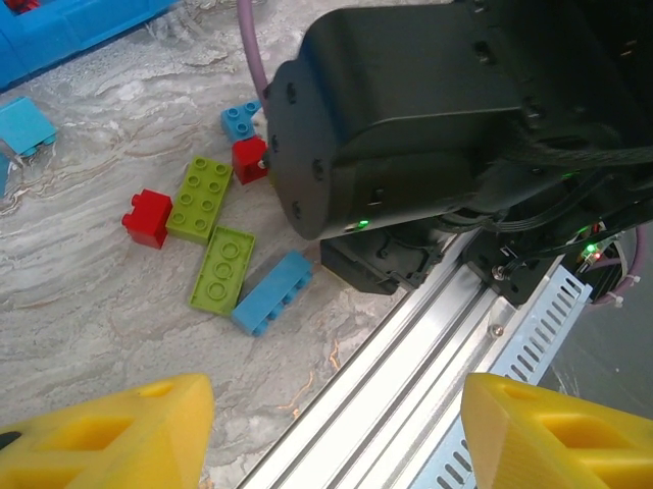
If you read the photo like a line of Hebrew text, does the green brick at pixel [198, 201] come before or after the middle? After
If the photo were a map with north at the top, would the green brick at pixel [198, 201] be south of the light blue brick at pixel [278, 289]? No
